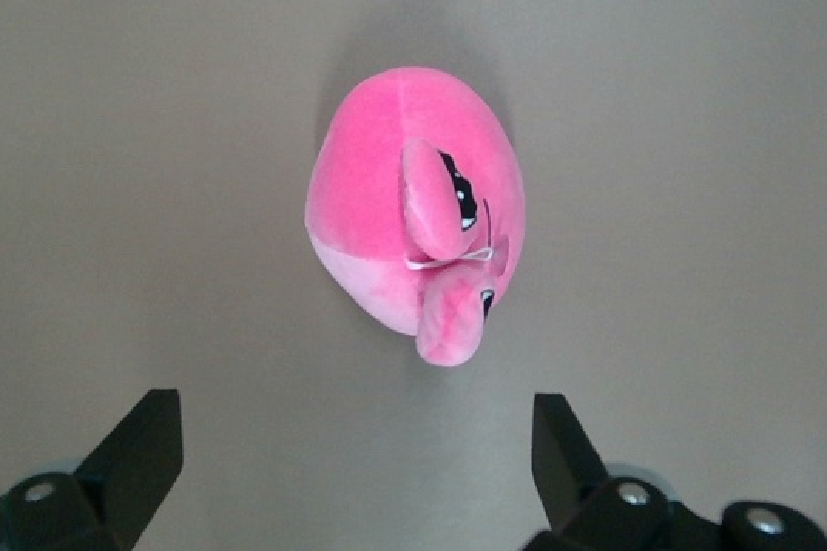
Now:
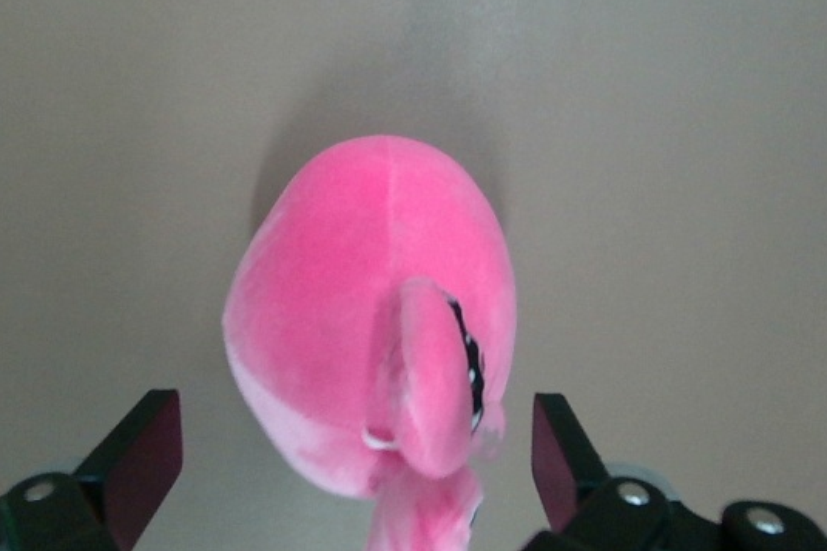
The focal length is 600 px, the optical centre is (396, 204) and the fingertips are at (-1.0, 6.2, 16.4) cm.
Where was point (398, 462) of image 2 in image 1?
[431, 272]
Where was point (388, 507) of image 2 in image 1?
[427, 302]
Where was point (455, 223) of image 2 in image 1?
[451, 112]
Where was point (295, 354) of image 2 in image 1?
[352, 219]
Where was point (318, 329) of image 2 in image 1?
[364, 198]
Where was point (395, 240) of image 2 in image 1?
[407, 129]
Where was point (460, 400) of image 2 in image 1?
[446, 198]
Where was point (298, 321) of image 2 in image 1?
[350, 197]
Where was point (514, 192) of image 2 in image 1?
[512, 97]
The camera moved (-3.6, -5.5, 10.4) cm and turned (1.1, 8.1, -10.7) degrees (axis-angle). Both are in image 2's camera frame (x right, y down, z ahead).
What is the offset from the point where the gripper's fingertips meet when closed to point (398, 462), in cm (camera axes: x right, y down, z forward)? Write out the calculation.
Match in image 1: (431, 272)
Lens distortion: small
Corrected for the turn = (431, 272) rotated by (-1.1, -8.1, 10.7) degrees = (332, 281)
Disparity in y = 281 − 462 = -181 px
Pixels from centre = 281 − 204 = 77 px
Depth = (focal length × move down − pixels from centre × move ahead) / disparity = (600 × (-5.5) − 77 × 10.4) / (-181) = (-3300 − 800.8) / (-181) = -4100.8 / (-181) = 22.7 cm
Right of the camera = (x − centre x) × depth / focal length = (398 − 396) × 22.7 / 600 = 0.1 cm
Down from the camera = (y − centre y) × depth / focal length = (462 − 204) × 22.7 / 600 = 9.8 cm
Offset = (right, down, depth) − fingertips = (0.1, 9.8, 22.7) − (-1.0, 6.2, 16.4) = (1.1, 3.6, 6.3) cm
Would closing now pinch that exact spot? no
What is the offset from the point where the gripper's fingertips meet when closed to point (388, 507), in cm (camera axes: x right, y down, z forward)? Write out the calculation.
Match in image 1: (427, 302)
Lens distortion: small
Corrected for the turn = (427, 302) rotated by (-1.1, -8.1, 10.7) degrees = (322, 310)
Disparity in y = 310 − 507 = -197 px
Pixels from centre = 310 − 204 = 106 px
Depth = (focal length × move down − pixels from centre × move ahead) / disparity = (600 × (-5.5) − 106 × 10.4) / (-197) = (-3300 − 1102.4) / (-197) = -4402.4 / (-197) = 22.3 cm
Right of the camera = (x − centre x) × depth / focal length = (388 − 396) × 22.3 / 600 = -0.3 cm
Down from the camera = (y − centre y) × depth / focal length = (507 − 204) × 22.3 / 600 = 11.3 cm
Offset = (right, down, depth) − fingertips = (-0.3, 11.3, 22.3) − (-1.0, 6.2, 16.4) = (0.7, 5.1, 5.9) cm
Would closing now pinch that exact spot? no
